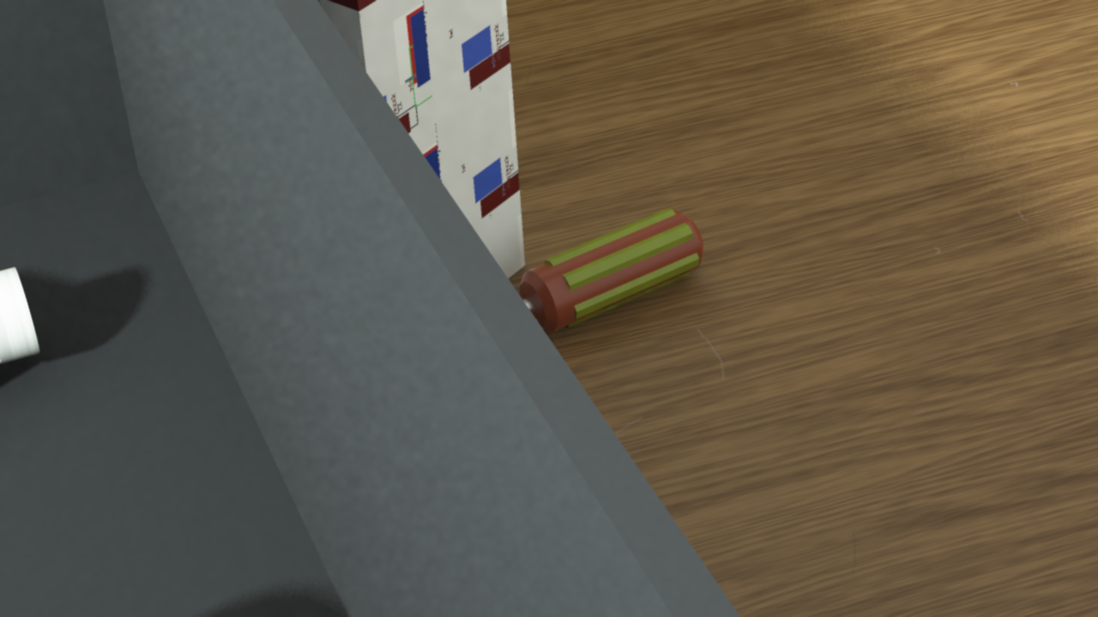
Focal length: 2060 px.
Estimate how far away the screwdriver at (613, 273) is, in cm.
69.6
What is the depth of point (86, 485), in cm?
66.1
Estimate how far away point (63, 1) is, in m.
0.75
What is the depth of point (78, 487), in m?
0.66
